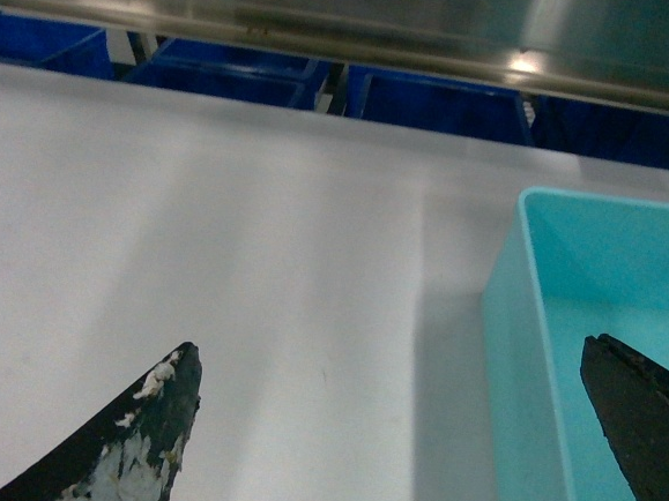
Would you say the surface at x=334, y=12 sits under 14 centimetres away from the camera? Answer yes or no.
no
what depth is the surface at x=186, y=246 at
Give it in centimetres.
35.0
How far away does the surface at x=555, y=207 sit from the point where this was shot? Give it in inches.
10.2
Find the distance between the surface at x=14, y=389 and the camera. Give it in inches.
11.0
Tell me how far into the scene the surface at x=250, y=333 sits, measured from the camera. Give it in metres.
0.308
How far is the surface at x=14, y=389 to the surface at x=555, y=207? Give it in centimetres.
33.2
